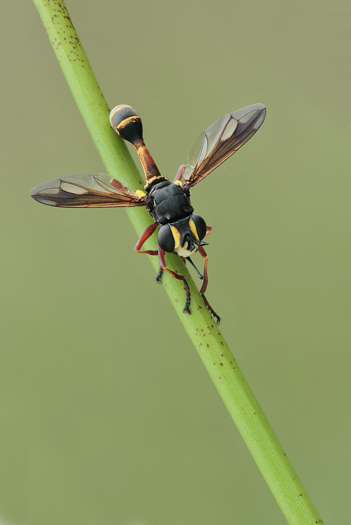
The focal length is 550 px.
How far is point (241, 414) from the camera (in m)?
0.040
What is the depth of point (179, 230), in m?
0.043
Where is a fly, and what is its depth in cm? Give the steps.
Position in the image: (160, 189)
Edge pixels: (39, 202), (264, 117)
Span in pixels = √((264 − 39)² + (202 − 117)²) = 241 px
Real span ≈ 2.0 cm
Distance = focal length × real span / span in pixels = 550 × 2.0 / 241 = 4.6 cm
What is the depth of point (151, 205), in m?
0.045
